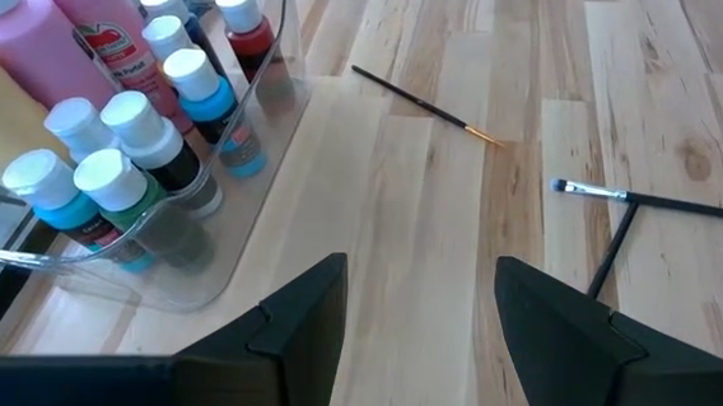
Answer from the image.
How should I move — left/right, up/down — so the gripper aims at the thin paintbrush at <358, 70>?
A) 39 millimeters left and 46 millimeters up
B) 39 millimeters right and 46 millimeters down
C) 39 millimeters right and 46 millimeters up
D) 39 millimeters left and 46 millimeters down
A)
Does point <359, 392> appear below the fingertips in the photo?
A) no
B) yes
B)
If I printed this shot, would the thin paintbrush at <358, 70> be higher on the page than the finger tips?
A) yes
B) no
A)
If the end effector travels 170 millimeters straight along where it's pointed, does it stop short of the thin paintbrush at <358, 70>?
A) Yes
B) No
A)
